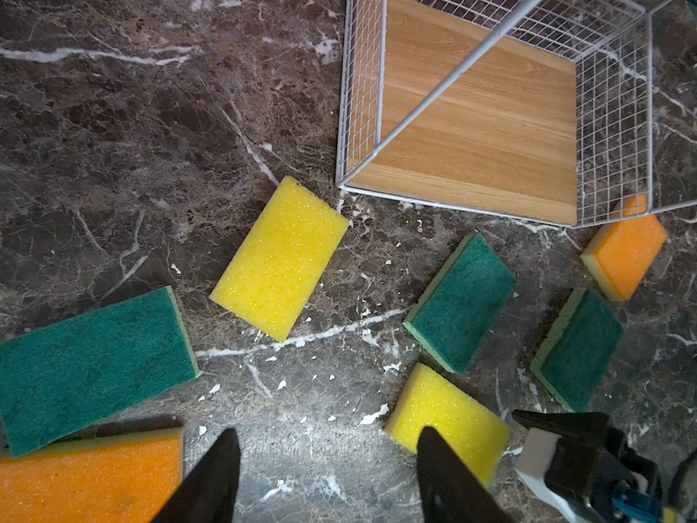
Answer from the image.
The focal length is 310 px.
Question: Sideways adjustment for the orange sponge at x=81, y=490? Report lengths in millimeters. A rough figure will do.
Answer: Left by 162 mm

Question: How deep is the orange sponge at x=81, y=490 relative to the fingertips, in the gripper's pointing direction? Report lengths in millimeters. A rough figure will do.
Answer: 66 mm

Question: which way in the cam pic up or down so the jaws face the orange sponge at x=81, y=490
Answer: Down

